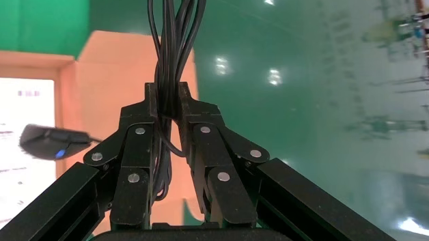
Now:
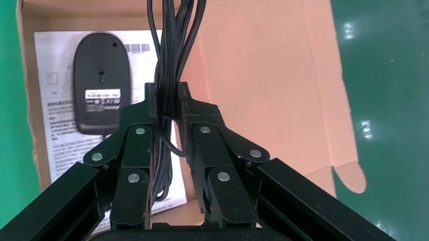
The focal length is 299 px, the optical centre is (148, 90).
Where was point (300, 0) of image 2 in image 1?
hidden
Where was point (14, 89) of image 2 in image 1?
out of view
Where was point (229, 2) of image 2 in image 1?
[108, 65]
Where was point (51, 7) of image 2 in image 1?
out of view
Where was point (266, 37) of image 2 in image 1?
[137, 94]
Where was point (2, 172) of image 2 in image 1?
out of view
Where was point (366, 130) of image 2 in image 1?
hidden
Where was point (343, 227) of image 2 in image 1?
on the gripper
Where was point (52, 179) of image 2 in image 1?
out of view
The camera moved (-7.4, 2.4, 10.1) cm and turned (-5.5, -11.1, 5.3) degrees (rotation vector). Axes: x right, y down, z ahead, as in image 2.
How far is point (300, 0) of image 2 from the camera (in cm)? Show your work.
Match in image 1: hidden, so can't triangulate
Depth ≈ 40.7 cm
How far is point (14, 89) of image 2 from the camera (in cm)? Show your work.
Match in image 1: out of view, so can't triangulate
Depth ≈ 28.6 cm
